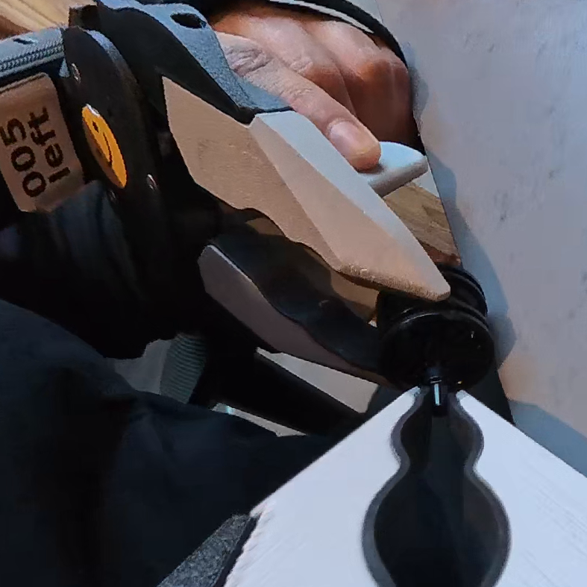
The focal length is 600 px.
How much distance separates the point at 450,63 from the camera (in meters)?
0.232

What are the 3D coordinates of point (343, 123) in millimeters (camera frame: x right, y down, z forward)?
(18, -44, 186)

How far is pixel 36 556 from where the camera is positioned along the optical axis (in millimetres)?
251

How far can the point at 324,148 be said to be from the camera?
0.170 metres

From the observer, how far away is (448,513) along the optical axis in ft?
0.704

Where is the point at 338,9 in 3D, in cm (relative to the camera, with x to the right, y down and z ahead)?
(2.2, -9.4, 24.9)

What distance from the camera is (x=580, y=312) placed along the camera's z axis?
13.5cm

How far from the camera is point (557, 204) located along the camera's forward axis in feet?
0.512

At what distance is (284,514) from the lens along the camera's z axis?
9.3cm

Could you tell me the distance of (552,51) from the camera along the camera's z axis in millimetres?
181

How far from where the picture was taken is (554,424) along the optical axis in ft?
0.424
